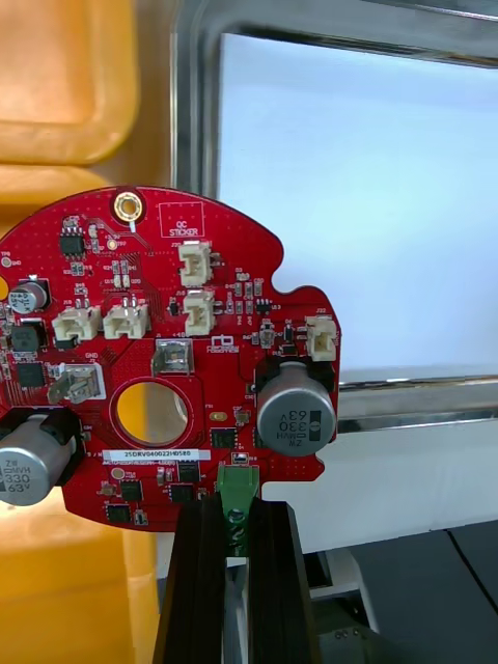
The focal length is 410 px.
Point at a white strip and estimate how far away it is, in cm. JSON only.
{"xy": [108, 454], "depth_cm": 11.7}
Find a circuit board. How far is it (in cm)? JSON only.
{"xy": [104, 296], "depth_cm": 10.3}
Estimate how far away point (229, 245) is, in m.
0.099
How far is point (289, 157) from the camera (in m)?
0.244
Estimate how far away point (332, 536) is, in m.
0.338
